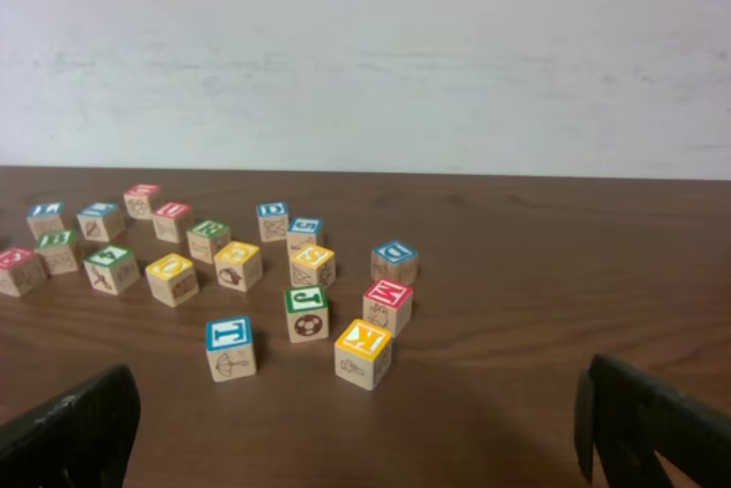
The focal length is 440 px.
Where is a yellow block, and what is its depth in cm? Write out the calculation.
Position in the image: (364, 339)
Edge pixels: (345, 331), (384, 347)
Size in the image = sqrt((384 - 345)^2 + (347 - 331)^2) = 42 px
Actual size: about 3.0 cm
Depth = focal length * actual size / size in the image = 440 * 3.0 / 42 = 31.4 cm
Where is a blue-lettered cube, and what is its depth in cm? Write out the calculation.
Position in the image: (394, 256)
Edge pixels: (371, 262), (417, 262)
Size in the image = 417 - 371 = 46 px
Actual size: about 4.0 cm
Depth = focal length * actual size / size in the image = 440 * 4.0 / 46 = 38.3 cm
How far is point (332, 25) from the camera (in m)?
0.517
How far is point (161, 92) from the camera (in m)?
0.573
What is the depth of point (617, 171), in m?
0.589
